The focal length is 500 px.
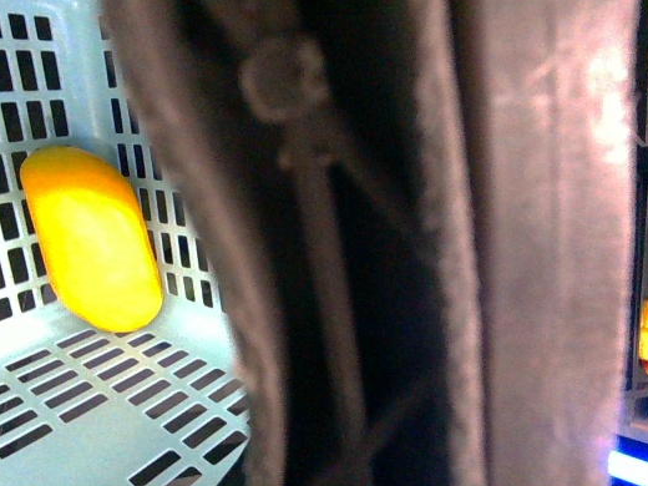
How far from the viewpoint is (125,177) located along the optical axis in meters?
0.289

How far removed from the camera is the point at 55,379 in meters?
0.264

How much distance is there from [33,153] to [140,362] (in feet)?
0.423

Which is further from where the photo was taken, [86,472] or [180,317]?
[180,317]

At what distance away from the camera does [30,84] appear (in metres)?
0.270

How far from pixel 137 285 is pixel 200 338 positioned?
0.048 meters

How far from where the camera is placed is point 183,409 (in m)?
0.243

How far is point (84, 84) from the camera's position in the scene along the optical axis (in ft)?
0.949

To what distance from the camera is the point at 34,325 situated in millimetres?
297

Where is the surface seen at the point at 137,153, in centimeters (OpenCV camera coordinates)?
(-11.1, -5.3, 29.4)

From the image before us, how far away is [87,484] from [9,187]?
0.550 feet

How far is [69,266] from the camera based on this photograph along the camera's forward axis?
0.271 m

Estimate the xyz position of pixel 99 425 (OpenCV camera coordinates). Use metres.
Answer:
(-0.108, 0.087, 0.232)

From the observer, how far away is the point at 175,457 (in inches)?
8.40

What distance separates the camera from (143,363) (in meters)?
0.277

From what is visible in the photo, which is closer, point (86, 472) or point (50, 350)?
point (86, 472)

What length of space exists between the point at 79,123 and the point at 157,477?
20.7 cm

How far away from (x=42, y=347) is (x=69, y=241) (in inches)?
3.01

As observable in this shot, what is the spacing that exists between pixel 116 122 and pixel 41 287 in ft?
0.362

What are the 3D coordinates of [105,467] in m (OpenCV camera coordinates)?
(-0.094, 0.097, 0.209)
